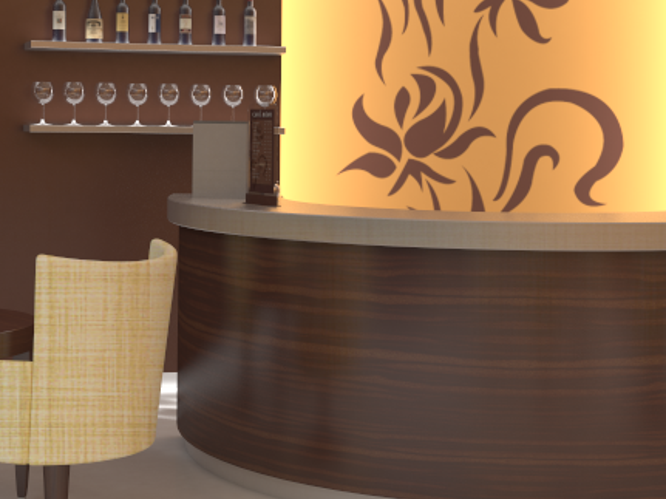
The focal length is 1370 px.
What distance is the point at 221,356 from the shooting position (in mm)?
5497

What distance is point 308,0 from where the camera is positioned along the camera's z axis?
8037 mm

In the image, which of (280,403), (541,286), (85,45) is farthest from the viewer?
(85,45)

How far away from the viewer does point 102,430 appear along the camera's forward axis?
4403mm

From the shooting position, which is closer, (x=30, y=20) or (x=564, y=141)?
(x=30, y=20)

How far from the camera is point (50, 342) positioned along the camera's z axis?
4.28 m

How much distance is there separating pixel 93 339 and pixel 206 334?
51.5 inches

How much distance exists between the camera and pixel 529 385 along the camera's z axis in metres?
4.91

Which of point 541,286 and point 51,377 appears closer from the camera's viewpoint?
point 51,377

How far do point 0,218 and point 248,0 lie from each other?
171 centimetres

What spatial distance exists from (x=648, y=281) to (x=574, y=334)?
1.08 feet

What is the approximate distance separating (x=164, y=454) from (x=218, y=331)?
2.52 ft

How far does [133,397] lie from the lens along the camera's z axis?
447cm

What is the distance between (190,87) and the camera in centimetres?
710

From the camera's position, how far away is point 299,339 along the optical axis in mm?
5172

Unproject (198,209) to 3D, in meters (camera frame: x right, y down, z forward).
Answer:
(-0.54, -0.16, 5.51)

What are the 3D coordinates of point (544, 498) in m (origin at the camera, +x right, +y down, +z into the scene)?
(0.74, 0.87, 4.94)

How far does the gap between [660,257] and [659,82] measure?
3278 mm

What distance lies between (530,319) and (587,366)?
0.27 metres

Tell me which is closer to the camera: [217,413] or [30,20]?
[217,413]

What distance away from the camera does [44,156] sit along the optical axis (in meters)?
7.06

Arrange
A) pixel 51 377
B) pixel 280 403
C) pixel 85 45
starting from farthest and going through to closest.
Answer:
pixel 85 45, pixel 280 403, pixel 51 377

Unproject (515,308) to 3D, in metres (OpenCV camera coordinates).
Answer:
(0.64, 0.20, 4.88)
